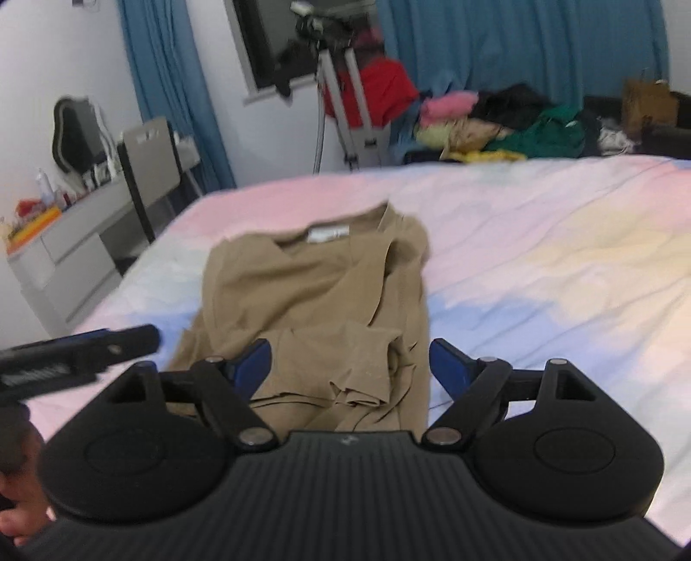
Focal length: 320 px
depth order the spot at (482, 195) vs the spot at (297, 258) - farther:
the spot at (482, 195)
distance camera to the spot at (121, 239):
50.5 inches
red garment pixel:
(385, 91)
